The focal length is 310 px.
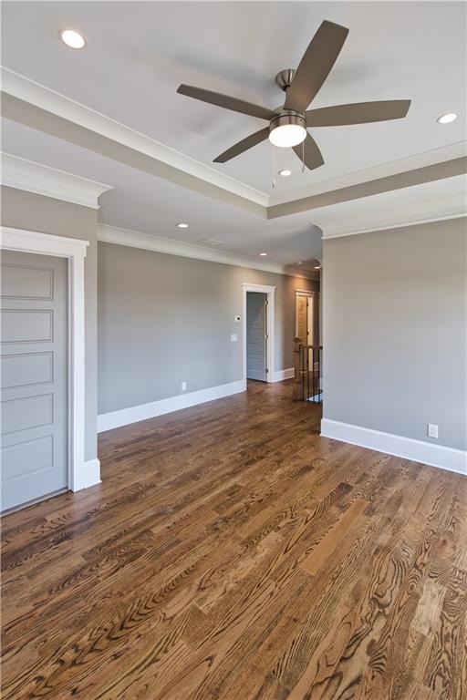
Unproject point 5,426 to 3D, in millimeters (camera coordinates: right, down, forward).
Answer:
(-1803, 601, 2461)

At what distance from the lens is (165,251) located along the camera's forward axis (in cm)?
486

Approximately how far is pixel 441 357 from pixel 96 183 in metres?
3.69

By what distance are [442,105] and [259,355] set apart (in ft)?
18.8

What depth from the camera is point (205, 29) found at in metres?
1.52

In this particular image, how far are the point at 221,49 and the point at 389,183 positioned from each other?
1.94 meters

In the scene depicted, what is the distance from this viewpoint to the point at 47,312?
2658 mm

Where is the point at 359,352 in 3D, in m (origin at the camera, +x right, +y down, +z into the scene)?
(1.53, 0.03, 3.78)

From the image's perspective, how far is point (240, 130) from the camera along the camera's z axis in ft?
7.52

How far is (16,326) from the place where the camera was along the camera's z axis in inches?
98.3

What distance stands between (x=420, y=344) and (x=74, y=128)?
361cm

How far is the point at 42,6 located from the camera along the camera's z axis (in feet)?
4.66

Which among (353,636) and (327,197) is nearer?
(353,636)

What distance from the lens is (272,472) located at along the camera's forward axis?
123 inches

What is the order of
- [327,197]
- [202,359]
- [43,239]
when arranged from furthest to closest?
[202,359] → [327,197] → [43,239]

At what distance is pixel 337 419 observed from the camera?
399 cm

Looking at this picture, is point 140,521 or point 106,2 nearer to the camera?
point 106,2

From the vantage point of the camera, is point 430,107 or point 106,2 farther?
point 430,107

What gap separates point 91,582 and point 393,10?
3344 mm

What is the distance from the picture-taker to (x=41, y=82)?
6.08 ft

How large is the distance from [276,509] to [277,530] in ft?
0.78

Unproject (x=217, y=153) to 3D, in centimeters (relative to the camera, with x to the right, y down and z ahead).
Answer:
(-14, -167, 265)

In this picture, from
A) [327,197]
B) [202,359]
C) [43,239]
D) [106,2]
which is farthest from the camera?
[202,359]
